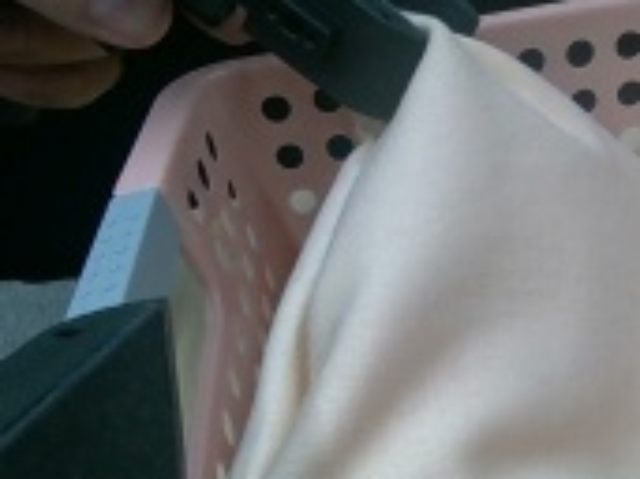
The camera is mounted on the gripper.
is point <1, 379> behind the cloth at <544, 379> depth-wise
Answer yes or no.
No
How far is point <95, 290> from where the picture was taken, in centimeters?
16.2 centimeters
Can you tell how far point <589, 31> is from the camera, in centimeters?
23.1 centimeters
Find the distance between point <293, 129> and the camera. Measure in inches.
9.8 inches
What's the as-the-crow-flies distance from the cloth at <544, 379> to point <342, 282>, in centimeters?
5.1 centimeters
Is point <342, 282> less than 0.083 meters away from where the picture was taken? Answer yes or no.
No
